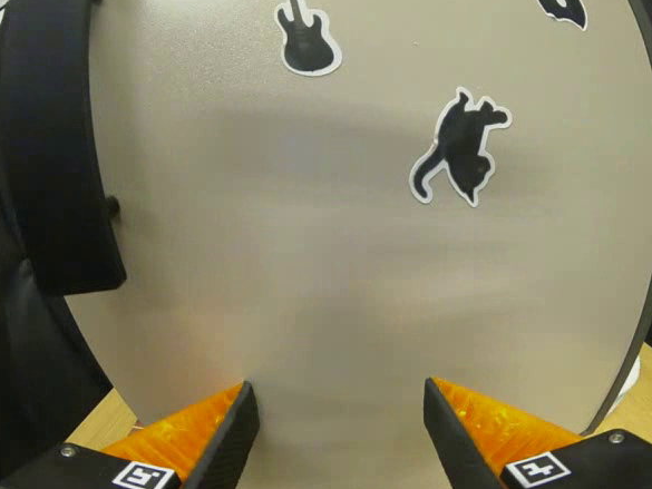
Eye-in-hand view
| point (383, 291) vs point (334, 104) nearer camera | point (334, 104) |
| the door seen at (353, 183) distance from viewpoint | 117mm |
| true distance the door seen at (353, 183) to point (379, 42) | 57mm |
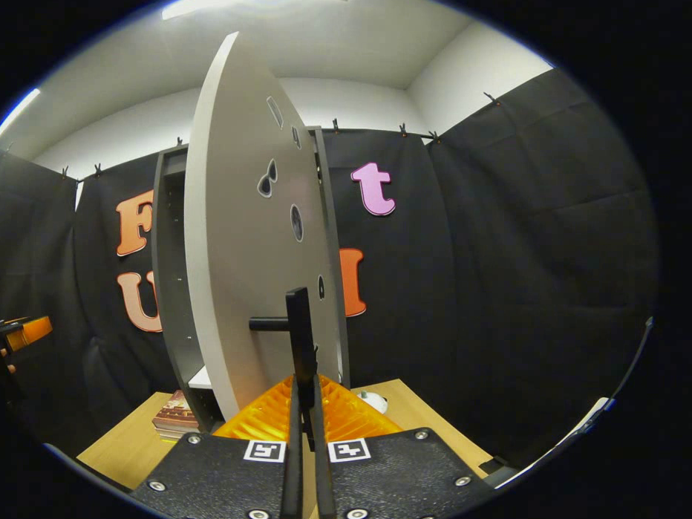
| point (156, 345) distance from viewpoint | 633mm |
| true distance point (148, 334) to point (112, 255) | 400mm |
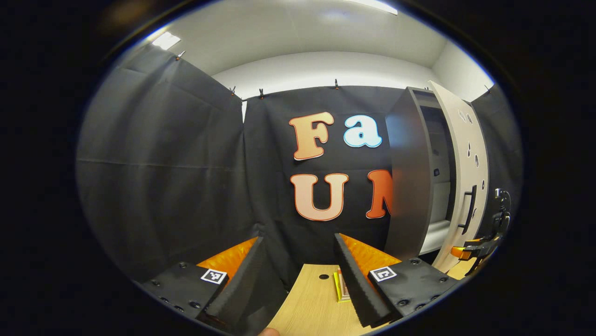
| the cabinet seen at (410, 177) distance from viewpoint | 433mm |
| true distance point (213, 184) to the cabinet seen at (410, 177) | 847mm |
